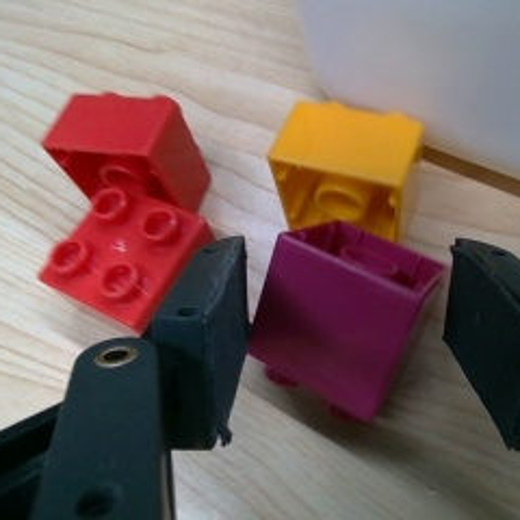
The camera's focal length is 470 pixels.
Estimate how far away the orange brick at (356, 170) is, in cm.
10.3
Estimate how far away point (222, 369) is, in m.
0.077
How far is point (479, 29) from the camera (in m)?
0.090
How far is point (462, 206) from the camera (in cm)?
13.0
